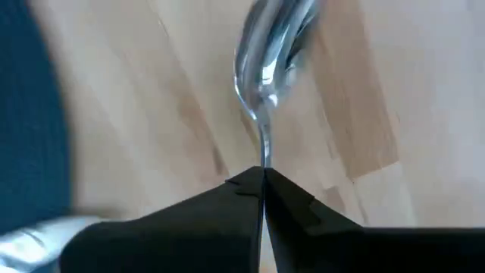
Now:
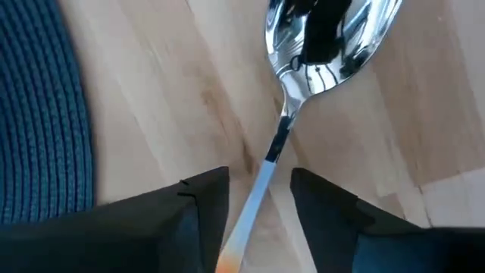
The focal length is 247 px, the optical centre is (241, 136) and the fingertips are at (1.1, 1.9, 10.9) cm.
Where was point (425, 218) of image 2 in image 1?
[358, 205]
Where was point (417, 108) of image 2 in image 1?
[346, 109]
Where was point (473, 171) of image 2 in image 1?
[389, 165]
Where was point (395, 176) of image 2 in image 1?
[334, 170]
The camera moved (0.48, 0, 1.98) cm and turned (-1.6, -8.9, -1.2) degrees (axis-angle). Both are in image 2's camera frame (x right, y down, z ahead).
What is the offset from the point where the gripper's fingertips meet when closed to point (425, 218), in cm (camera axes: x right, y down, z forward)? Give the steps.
Match in image 1: (358, 205)
Lens distortion: small
Corrected for the turn = (358, 205) rotated by (1.6, 8.9, 1.2) degrees = (406, 207)
Disparity in x = 406 - 425 = -19 px
Pixels from centre = 406 - 241 = 165 px
Depth = (focal length * move right - pixels from centre * move ahead) / disparity = (247 * 0.48 - 165 * 1.98) / (-19) = (118.56 - 326.7) / (-19) = -208.14 / (-19) = 11.0 cm
Right of the camera = (x - centre x) * depth / focal length = (425 - 241) * 11.0 / 247 = 8.2 cm
Down from the camera = (y - centre y) * depth / focal length = (218 - 136) * 11.0 / 247 = 3.7 cm
Offset = (right, down, depth) - fingertips = (8.2, 3.7, 11.0) - (1.1, 1.9, 10.9) = (7.1, 1.8, 0.1) cm
Would the fingertips close on that exact spot? no
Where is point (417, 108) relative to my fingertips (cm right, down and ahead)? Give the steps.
Match in image 1: (346, 109)
Lens distortion: small
Corrected for the turn = (346, 109) rotated by (1.6, 8.9, 1.2) degrees = (396, 102)
Disparity in x = 396 - 417 = -21 px
Pixels from centre = 396 - 241 = 155 px
Depth = (focal length * move right - pixels from centre * move ahead) / disparity = (247 * 0.48 - 155 * 1.98) / (-21) = (118.56 - 306.9) / (-21) = -188.34 / (-21) = 9.0 cm
Right of the camera = (x - centre x) * depth / focal length = (417 - 241) * 9.0 / 247 = 6.4 cm
Down from the camera = (y - centre y) * depth / focal length = (108 - 136) * 9.0 / 247 = -1.0 cm
Offset = (right, down, depth) - fingertips = (6.4, -1.0, 9.0) - (1.1, 1.9, 10.9) = (5.3, -2.9, -1.9) cm
Would the fingertips close on that exact spot? no
